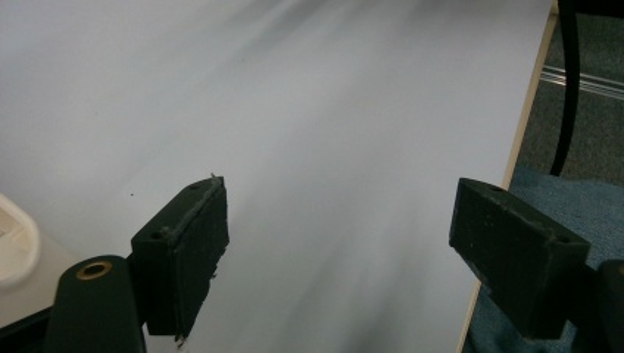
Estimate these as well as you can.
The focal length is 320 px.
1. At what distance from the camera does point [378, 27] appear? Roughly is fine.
about 26 centimeters
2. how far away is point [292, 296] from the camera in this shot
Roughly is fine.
about 14 centimeters
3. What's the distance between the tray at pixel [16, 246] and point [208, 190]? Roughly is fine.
about 15 centimeters
